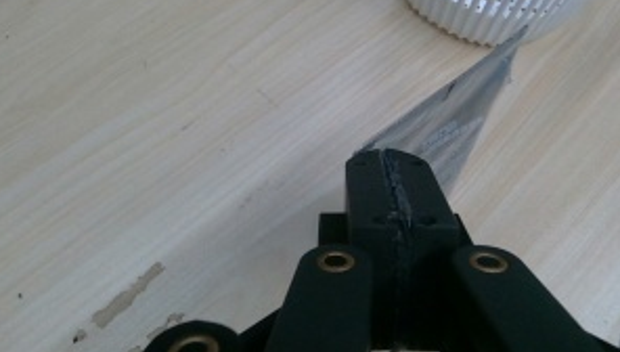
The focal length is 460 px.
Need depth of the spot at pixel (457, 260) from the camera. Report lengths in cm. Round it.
7 cm

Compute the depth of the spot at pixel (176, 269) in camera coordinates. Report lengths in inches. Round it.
9 in

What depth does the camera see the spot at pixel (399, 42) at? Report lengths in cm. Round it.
29 cm

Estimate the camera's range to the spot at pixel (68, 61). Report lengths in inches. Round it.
11 in

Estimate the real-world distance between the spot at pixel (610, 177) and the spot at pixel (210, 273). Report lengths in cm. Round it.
23 cm

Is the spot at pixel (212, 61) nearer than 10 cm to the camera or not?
no

